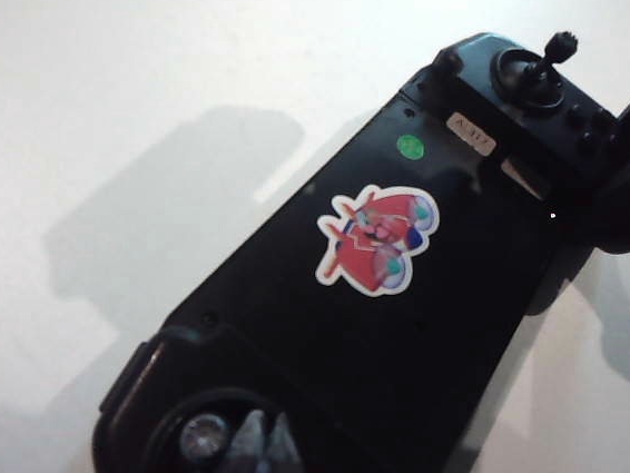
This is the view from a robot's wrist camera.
Operator: So how far away from us is the spot at [125, 25] in this picture? In mm, please.
Robot: 197
Operator: For the spot at [420, 259] and the spot at [233, 161], whose distance to the camera is larger?
Robot: spot at [233, 161]
Operator: Now determine: the spot at [107, 440] or the spot at [563, 445], which is farther from the camera?
Robot: spot at [563, 445]
Operator: Please determine whether the spot at [513, 10] is closer to the camera than the spot at [215, 326].
Robot: no
